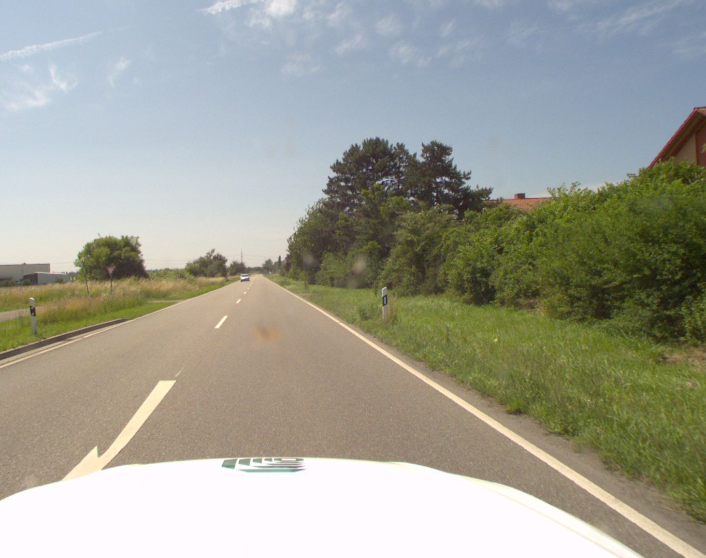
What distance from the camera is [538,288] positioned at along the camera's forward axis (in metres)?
16.4

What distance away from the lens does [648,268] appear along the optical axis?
10.4m

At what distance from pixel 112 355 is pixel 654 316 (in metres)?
10.2

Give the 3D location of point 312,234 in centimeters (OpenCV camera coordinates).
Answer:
(-565, -552, 6376)

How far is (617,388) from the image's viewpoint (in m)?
6.78

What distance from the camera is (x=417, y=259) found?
2830 centimetres

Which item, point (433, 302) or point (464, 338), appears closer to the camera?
point (464, 338)

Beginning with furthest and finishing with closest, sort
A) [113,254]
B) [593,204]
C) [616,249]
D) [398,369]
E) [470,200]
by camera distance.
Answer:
[113,254], [470,200], [593,204], [616,249], [398,369]

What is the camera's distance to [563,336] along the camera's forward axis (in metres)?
11.1

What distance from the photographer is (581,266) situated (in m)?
12.6

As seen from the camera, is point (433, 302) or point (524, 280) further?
point (433, 302)

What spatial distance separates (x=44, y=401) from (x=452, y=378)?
538 cm

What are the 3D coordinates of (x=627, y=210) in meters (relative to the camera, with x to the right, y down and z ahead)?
(5.61, -1.45, 11.99)

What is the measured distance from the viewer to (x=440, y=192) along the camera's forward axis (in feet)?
126

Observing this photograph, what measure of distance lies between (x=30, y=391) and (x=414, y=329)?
8.33 metres

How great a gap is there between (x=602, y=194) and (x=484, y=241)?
13.4 ft

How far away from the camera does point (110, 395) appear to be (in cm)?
597

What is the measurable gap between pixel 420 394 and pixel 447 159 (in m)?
32.6

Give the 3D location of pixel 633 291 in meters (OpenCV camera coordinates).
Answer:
(5.01, 0.22, 10.52)

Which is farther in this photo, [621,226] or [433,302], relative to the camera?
[433,302]

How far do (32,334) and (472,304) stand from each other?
44.8 ft

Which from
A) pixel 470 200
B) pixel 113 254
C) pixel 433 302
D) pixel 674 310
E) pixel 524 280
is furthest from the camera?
pixel 113 254

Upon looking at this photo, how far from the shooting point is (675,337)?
1008cm
